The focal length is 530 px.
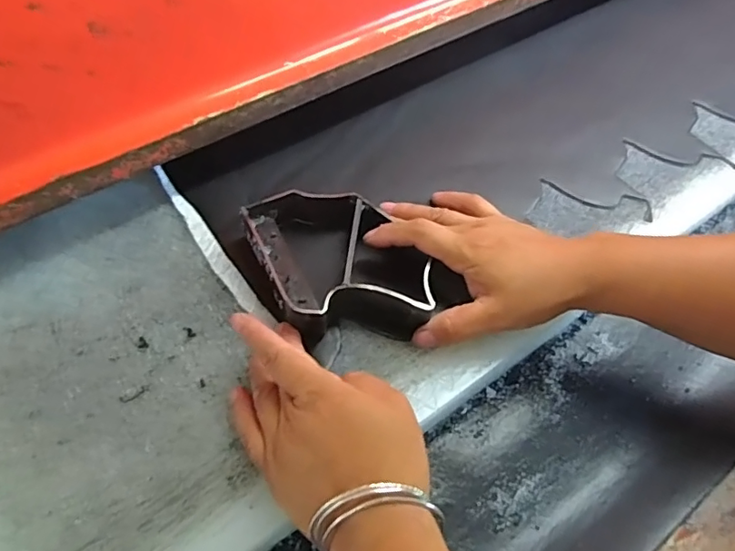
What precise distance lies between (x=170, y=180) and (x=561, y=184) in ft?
1.10

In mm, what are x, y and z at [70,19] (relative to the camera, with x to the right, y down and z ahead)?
(-178, -153, 317)

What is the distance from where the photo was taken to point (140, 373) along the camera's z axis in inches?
13.63

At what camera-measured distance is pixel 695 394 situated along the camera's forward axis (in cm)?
38.8

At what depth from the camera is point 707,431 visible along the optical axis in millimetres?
369

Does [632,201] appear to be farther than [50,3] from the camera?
Yes

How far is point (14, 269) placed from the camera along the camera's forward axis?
38.5cm

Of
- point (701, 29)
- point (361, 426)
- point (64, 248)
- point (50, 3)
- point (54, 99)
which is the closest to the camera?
point (361, 426)

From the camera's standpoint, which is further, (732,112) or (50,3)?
(732,112)

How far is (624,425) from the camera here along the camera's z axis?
0.37 metres

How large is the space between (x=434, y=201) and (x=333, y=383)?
0.20m

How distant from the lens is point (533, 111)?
51.9 cm

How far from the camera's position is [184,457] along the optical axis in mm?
319

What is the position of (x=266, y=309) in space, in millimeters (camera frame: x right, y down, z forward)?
(-72, 24, 377)

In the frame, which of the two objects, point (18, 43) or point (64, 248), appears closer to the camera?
point (18, 43)

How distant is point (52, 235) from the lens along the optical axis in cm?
40.7

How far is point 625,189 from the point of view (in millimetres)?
468

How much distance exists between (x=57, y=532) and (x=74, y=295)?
0.524 feet

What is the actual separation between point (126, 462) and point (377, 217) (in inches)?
9.07

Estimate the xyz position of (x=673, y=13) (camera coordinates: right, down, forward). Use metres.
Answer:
(0.364, -0.312, 0.640)

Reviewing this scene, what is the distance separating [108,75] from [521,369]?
356mm

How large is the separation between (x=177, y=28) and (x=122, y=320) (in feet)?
0.67

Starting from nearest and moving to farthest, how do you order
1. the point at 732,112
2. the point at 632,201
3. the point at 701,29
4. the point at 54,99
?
the point at 54,99 → the point at 632,201 → the point at 732,112 → the point at 701,29
